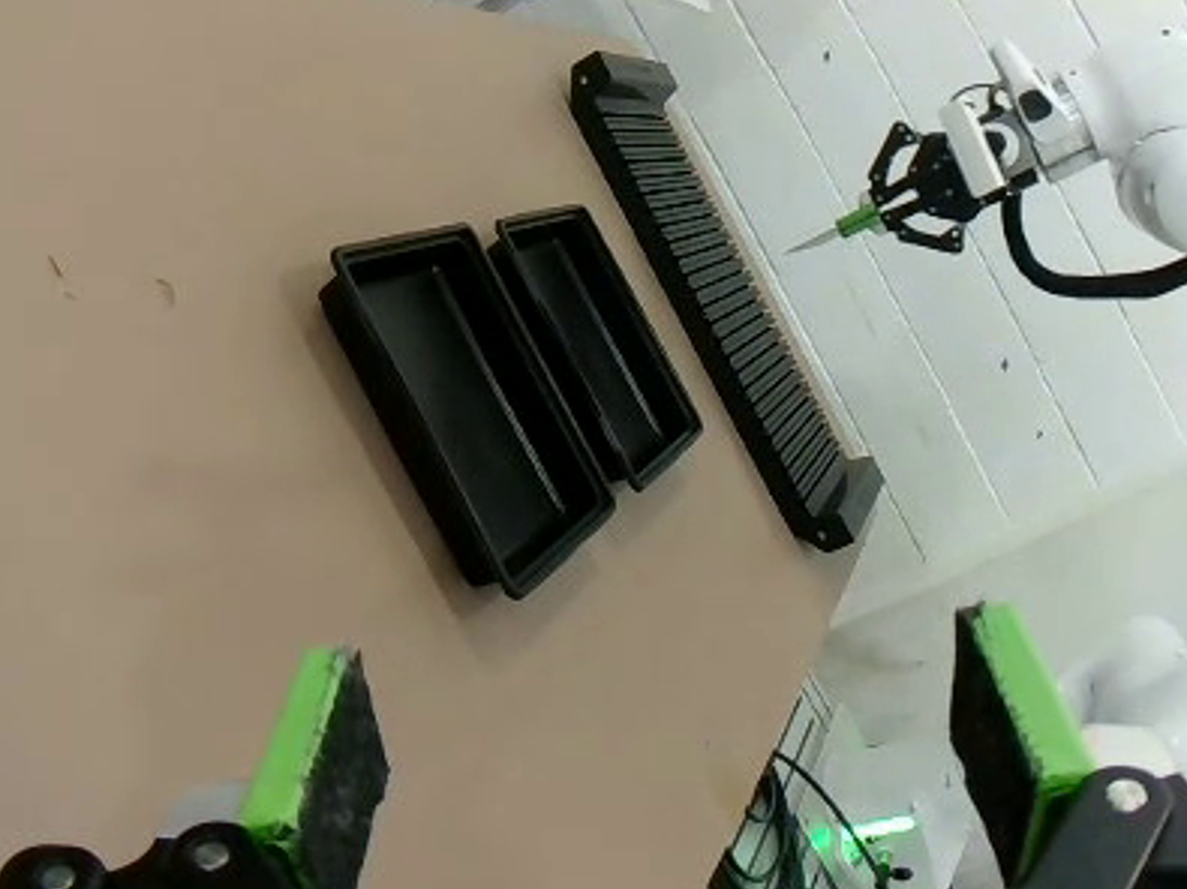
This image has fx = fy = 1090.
What size is the trays along its longest edge? -> about 0.191 m
Give me the range from the camera to the trays. -> about 0.620 m
